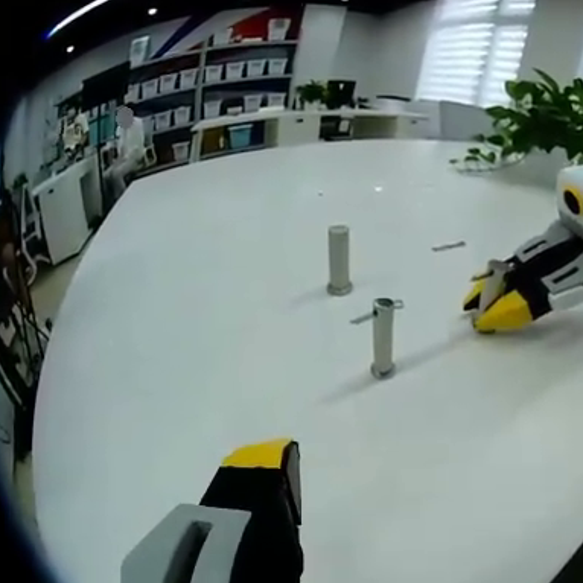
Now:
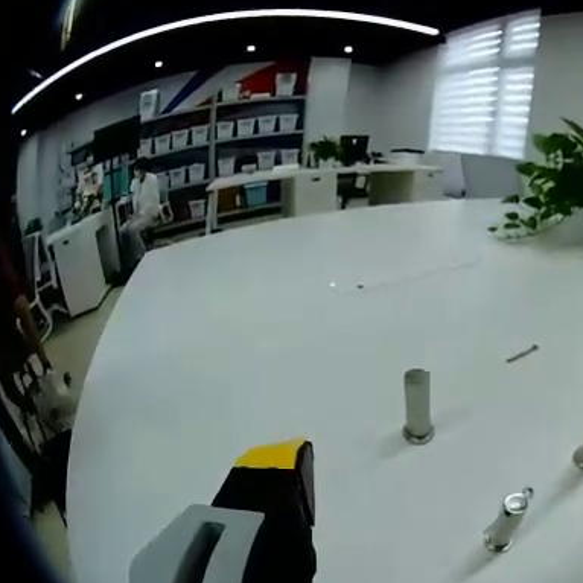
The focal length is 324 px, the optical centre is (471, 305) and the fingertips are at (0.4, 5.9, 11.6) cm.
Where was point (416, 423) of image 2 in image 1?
[336, 277]
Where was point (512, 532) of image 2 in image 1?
[389, 347]
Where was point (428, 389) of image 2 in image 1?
[348, 245]
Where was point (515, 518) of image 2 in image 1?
[383, 318]
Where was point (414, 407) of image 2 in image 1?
[335, 262]
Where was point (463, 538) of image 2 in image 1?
[354, 363]
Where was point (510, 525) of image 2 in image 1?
[384, 334]
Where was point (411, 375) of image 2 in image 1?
[335, 232]
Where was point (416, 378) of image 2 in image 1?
[338, 235]
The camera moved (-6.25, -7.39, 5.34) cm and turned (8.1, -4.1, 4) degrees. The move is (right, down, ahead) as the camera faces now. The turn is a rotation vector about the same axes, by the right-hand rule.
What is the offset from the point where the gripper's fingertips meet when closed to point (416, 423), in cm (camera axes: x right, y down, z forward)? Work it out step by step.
In image 1: (336, 277)
Lens distortion: too large to triangulate
Depth by eye ≈ 24.1 cm
Right of the camera ≈ -4.4 cm
Down from the camera ≈ 9.3 cm
From the fingertips = (right, down, depth) - fingertips = (-4.4, 9.3, 24.1) - (0.4, 5.9, 11.6) = (-4.8, 3.4, 12.5) cm
Between the fingers? no
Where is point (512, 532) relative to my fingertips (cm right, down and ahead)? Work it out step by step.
In image 1: (389, 347)
Lens distortion: too large to triangulate
Depth by eye ≈ 16.0 cm
Right of the camera ≈ 2.4 cm
Down from the camera ≈ 13.7 cm
From the fingertips = (right, down, depth) - fingertips = (2.4, 13.7, 16.0) - (0.4, 5.9, 11.6) = (2.0, 7.8, 4.4) cm
Between the fingers? no
